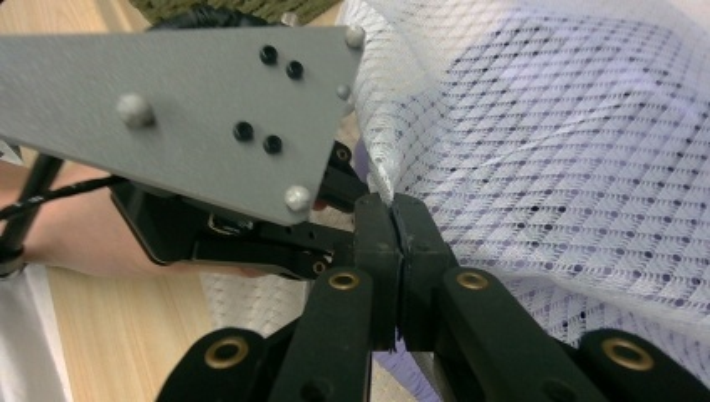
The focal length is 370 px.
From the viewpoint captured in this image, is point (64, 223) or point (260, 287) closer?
point (64, 223)

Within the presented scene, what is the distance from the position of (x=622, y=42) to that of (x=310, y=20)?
0.684ft

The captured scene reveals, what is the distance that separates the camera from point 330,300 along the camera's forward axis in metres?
0.079

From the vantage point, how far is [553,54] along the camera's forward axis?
211mm

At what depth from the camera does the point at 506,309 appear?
75mm

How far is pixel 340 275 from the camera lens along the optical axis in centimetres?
8.9

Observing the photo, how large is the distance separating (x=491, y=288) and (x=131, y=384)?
0.230 m

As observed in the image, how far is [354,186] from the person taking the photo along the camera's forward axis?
162 millimetres

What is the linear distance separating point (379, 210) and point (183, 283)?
0.554ft

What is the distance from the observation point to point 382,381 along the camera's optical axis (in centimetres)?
18.2

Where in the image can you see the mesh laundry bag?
(551, 151)

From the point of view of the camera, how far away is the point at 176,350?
0.217m

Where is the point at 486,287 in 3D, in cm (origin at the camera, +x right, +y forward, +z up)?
(3.0, 8.3, -2.0)

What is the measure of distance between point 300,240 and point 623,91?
0.639 feet

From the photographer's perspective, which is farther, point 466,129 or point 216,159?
point 466,129

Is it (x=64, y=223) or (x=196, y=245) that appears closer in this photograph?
(x=196, y=245)

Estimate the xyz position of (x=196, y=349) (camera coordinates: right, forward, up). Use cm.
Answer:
(-3.0, 6.8, -2.8)

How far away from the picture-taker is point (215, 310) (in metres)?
0.218
